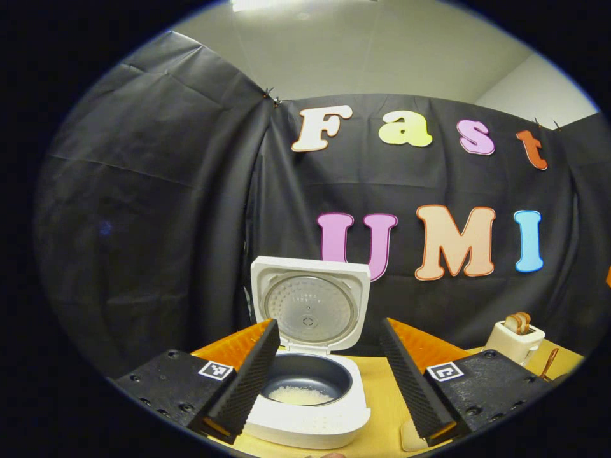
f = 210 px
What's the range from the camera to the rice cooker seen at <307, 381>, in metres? About 0.352m
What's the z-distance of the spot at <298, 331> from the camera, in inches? About 16.1in
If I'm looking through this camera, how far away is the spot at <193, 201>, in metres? About 0.593m
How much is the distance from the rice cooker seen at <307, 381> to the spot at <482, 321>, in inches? About 28.4in
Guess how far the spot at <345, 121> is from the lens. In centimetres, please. About 82.8cm
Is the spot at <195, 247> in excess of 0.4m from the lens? Yep
